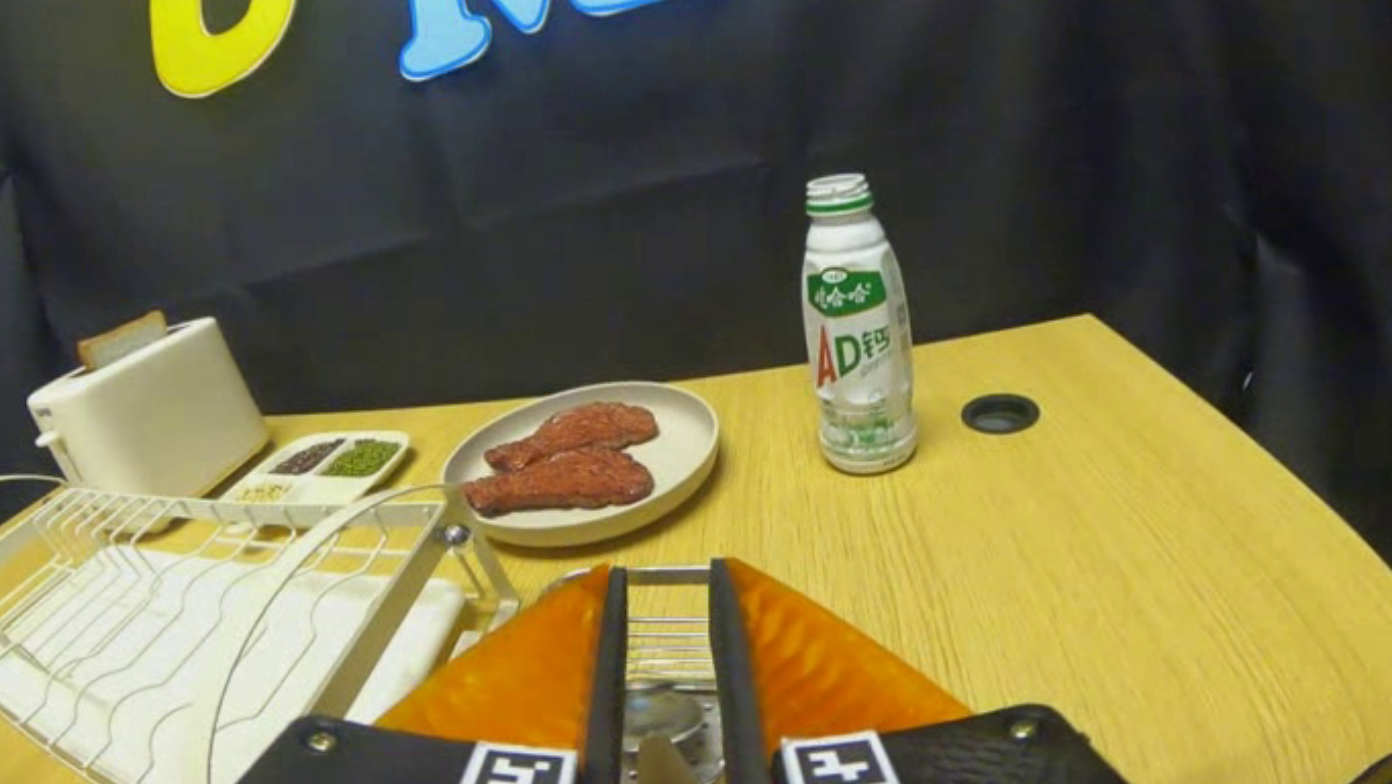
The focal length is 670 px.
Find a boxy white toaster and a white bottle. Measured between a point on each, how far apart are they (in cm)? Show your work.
Boxy white toaster: pixel (145, 421), depth ≈ 44.9 cm
White bottle: pixel (854, 284), depth ≈ 34.7 cm
Offset across the image ≈ 56.8 cm
Depth offset = 44.9 − 34.7 = 10.2 cm
Total distance = √(offset across the image² + depth offset²) = √(56.8² + 10.2²) = 57.7 cm
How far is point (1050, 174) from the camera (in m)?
0.524
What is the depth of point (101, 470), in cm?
39.5
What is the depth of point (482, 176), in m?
0.609
